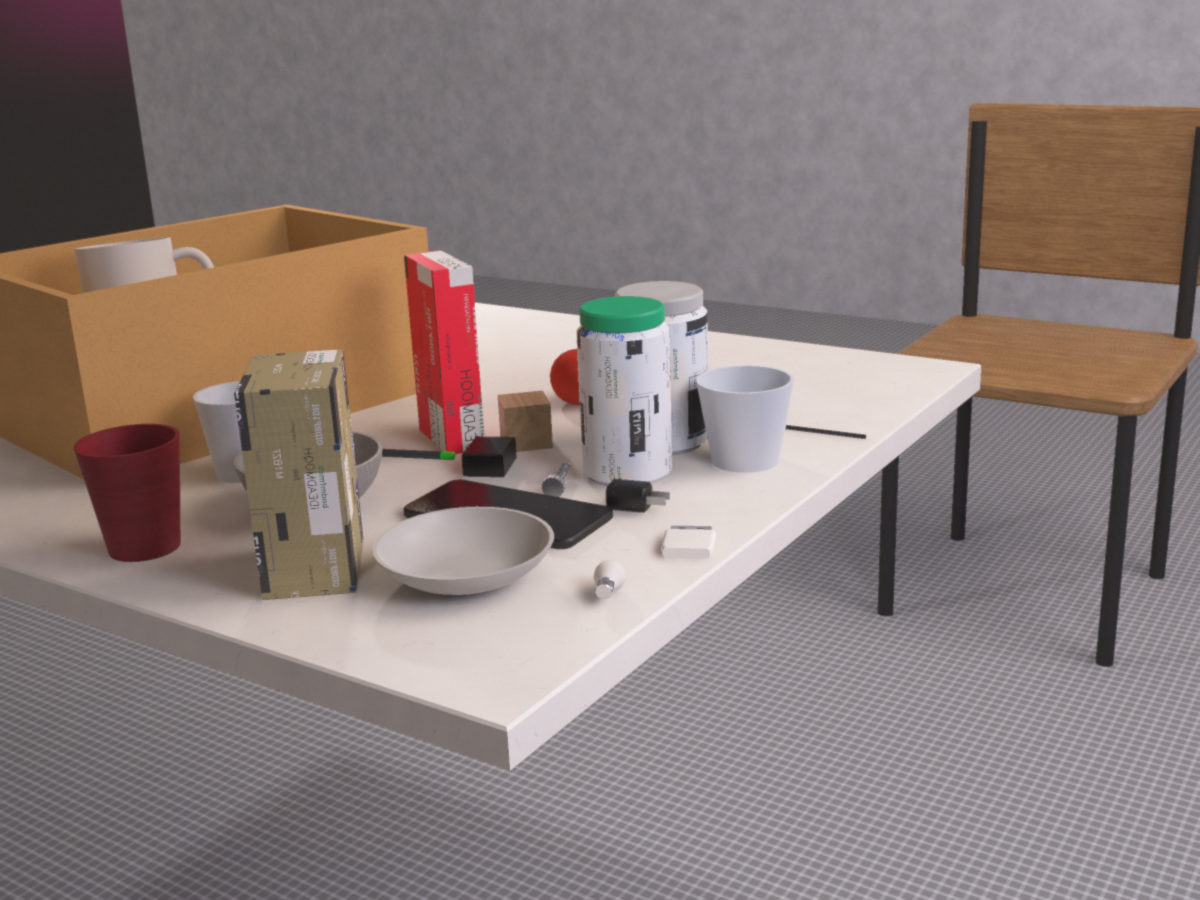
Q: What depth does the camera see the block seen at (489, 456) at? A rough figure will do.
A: 118 cm
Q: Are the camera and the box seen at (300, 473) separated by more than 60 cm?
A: yes
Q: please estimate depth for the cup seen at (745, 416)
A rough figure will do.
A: 114 cm
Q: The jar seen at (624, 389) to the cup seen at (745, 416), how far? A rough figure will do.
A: 11 cm
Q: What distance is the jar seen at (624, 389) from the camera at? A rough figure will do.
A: 111 cm
